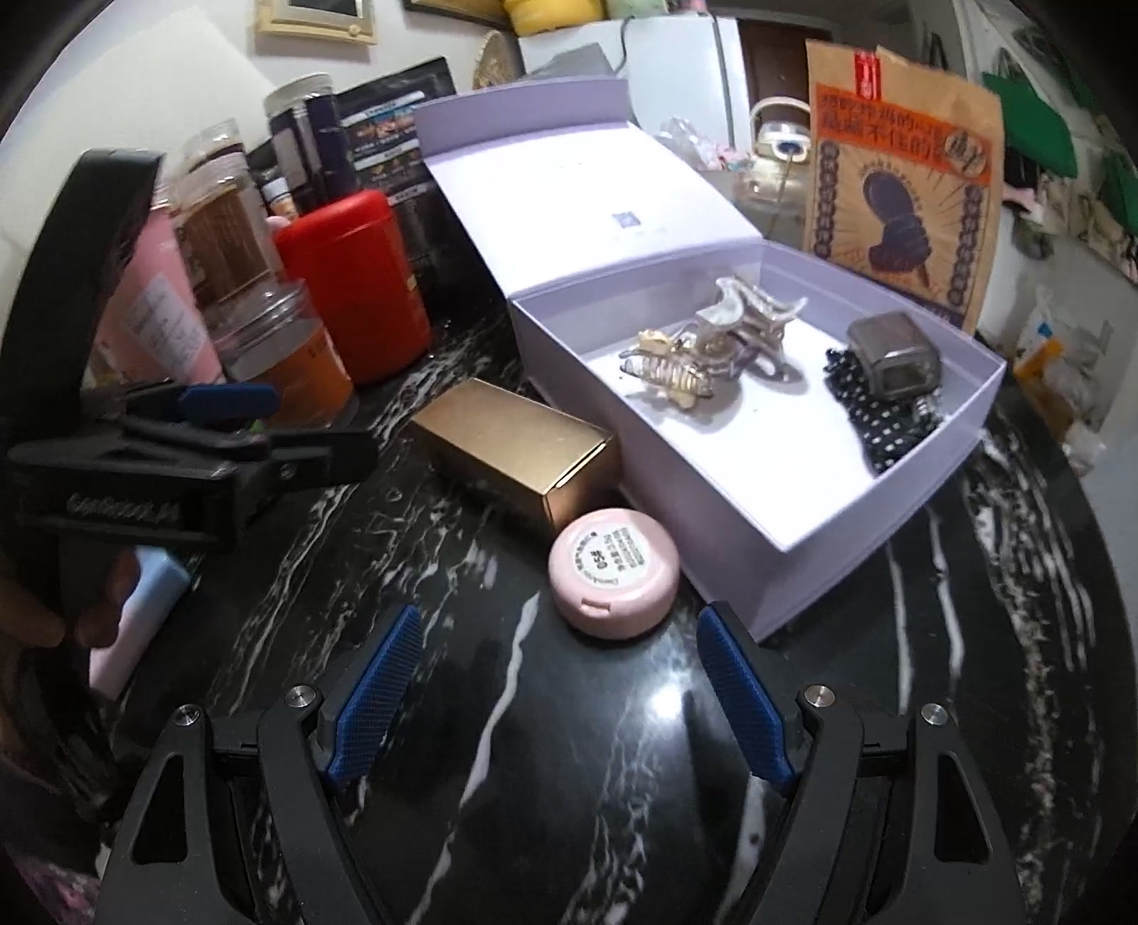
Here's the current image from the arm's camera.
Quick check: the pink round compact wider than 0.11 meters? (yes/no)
no
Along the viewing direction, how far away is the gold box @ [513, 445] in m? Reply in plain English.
Close to 0.181 meters.
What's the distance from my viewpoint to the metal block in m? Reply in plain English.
That's 0.169 meters.
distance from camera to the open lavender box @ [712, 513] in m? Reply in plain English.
0.127 meters from the camera.
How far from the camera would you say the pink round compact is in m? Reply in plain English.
The camera is 0.147 meters from the pink round compact.
